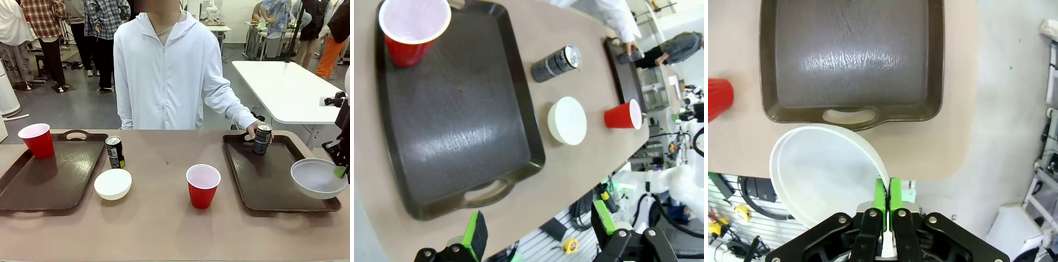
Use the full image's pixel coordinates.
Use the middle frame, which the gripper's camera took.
How far should the jaws open to grab the dark can at pixel [554, 63]?
around 4.8 cm
Tell me: the dark can at pixel [554, 63] or the red cup at pixel [411, 27], which is nearer the camera?
the red cup
Tell me the distance between the red cup at pixel [411, 27] and the dark can at pixel [554, 63].
around 28.7 cm
